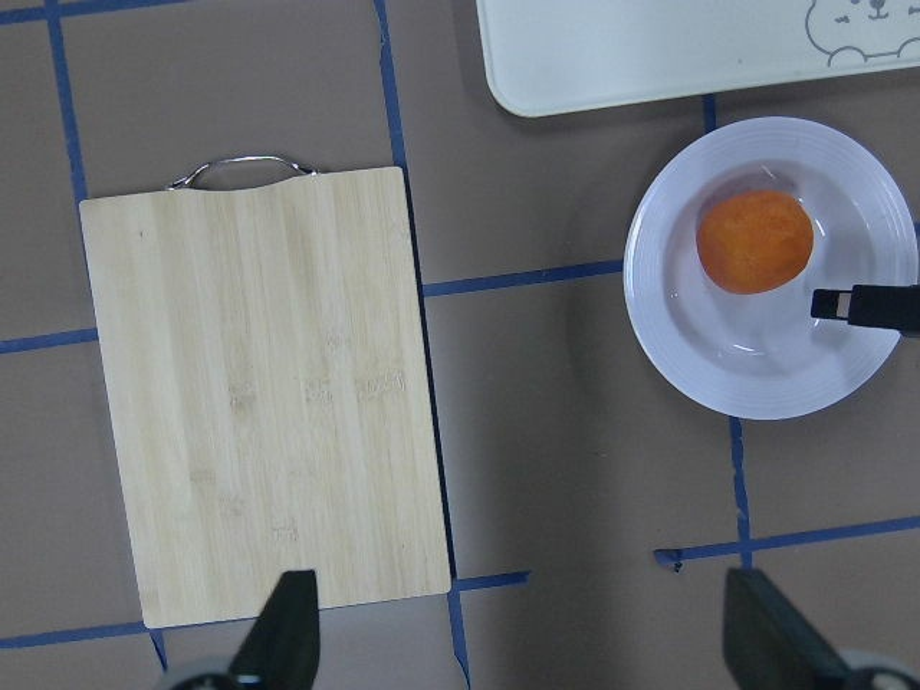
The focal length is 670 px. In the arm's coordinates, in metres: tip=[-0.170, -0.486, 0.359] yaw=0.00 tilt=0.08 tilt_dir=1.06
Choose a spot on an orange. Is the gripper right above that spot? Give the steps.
Orange: at (755, 237)
Where the gripper would land: (465, 401)
Gap right in the image: about 0.197 m
Gap up in the image: about 0.115 m
Image right, in the arm's axes = (cos(yaw), sin(yaw)) = (cos(0.00), sin(0.00)) = (1.000, 0.000)
Image up, in the arm's axes = (-sin(yaw), cos(yaw)) = (0.000, 1.000)
Move = gap right * image right + gap up * image up = 0.197 * (1.000, 0.000) + 0.115 * (0.000, 1.000) = (0.197, 0.115) m
Goal = tip + move = (-0.170, -0.486) + (0.197, 0.115) = (0.027, -0.371) m
Distance to move = sqrt(0.197^2 + 0.115^2) = 0.228 m
Lined up (within 0.02 m)? 0.228 >= 0.02, so no
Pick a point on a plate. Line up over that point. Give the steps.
Plate: at (749, 355)
Where the gripper would land: (465, 401)
Gap right in the image: about 0.220 m
Gap up in the image: about 0.031 m
Image right, in the arm's axes = (cos(yaw), sin(yaw)) = (cos(0.00), sin(0.00)) = (1.000, 0.000)
Image up, in the arm's axes = (-sin(yaw), cos(yaw)) = (0.000, 1.000)
Move = gap right * image right + gap up * image up = 0.220 * (1.000, 0.000) + 0.031 * (0.000, 1.000) = (0.220, 0.031) m
Goal = tip + move = (-0.170, -0.486) + (0.220, 0.031) = (0.050, -0.455) m
Distance to move = sqrt(0.220^2 + 0.031^2) = 0.222 m
Lined up to begin with (within 0.02 m)? 0.222 >= 0.02, so no
